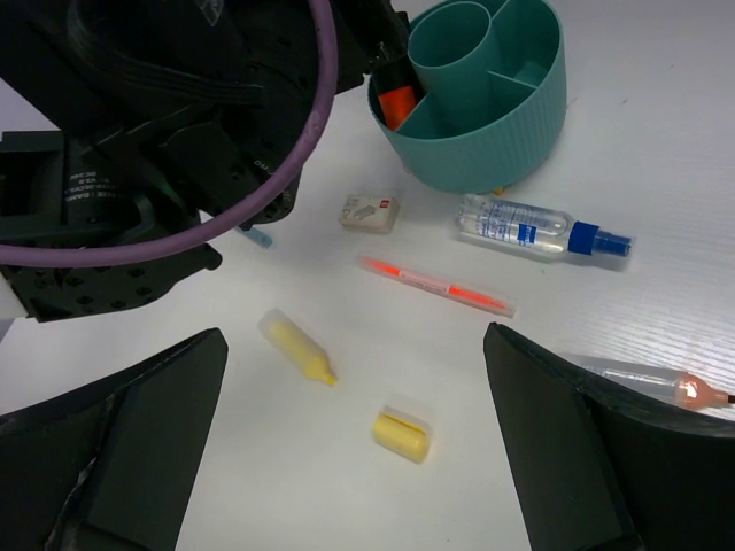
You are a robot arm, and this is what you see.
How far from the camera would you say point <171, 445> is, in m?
I'd say 0.11 m.
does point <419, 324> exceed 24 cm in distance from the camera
yes
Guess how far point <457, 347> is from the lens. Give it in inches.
That's 14 in.
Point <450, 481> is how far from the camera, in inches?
Maybe 12 in.
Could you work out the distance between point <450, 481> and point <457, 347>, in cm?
Roughly 10 cm in a straight line.
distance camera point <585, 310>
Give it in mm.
About 320 mm from the camera.
